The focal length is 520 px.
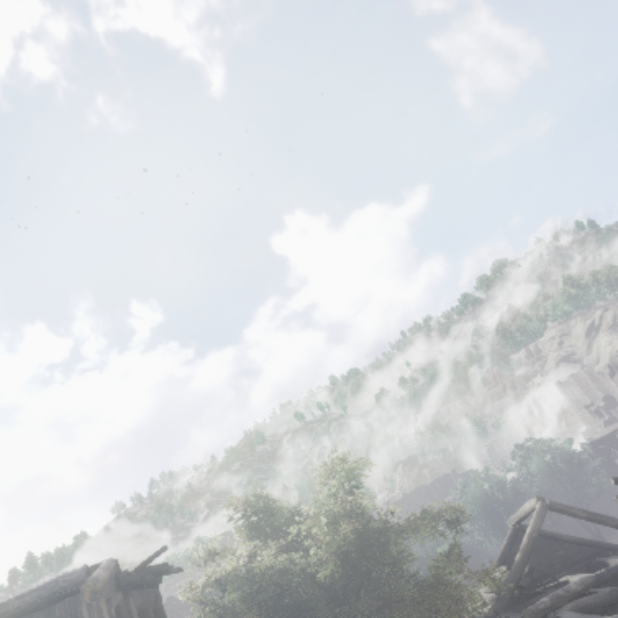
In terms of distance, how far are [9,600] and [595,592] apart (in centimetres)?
1948

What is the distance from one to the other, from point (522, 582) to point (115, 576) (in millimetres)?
17513

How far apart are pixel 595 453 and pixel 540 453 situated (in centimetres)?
787

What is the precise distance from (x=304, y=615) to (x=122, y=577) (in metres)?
11.1

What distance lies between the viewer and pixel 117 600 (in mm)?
13073

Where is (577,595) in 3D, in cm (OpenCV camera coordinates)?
(901, 986, 2194)

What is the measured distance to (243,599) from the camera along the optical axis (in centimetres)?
2253

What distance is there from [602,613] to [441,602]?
5.30 m

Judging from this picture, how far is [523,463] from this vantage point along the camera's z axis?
7248 centimetres

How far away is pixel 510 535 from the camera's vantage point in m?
30.3

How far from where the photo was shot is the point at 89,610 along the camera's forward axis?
1185 centimetres

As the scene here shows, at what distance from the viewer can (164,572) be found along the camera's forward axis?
17.5m

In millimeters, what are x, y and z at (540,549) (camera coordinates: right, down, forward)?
(10824, 11591, 30190)

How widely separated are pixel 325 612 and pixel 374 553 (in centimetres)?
338

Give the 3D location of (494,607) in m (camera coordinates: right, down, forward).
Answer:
(7.19, 12.17, 25.40)

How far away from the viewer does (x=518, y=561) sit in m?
25.2

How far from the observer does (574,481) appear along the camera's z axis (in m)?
69.3

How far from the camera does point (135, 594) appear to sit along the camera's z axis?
14386 mm
